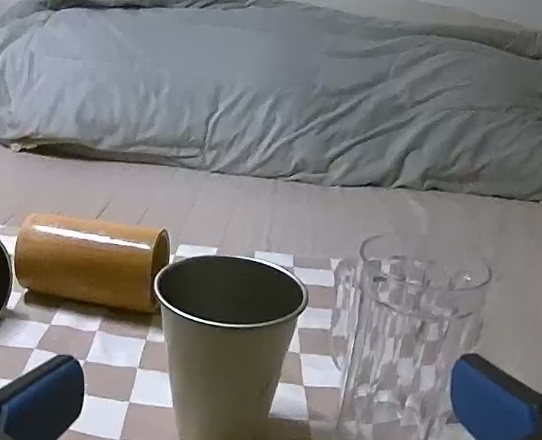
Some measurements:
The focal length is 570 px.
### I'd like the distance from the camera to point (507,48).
54.7 inches.

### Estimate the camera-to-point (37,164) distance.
40.9 inches.

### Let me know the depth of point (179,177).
42.2 inches.

